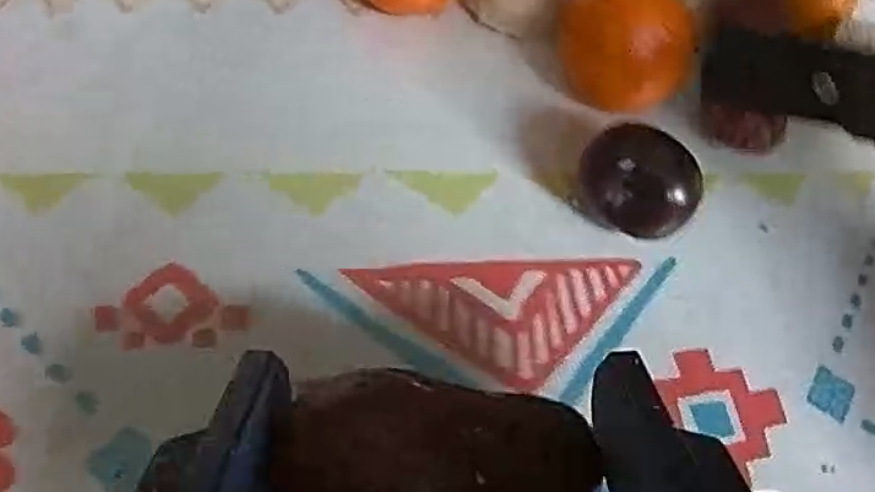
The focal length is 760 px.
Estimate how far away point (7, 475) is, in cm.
10.8
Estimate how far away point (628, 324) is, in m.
0.154
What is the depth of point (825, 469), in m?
0.138
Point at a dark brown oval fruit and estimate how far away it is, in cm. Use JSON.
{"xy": [435, 482], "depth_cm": 9.4}
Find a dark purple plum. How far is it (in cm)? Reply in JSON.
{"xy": [637, 182], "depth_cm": 15.4}
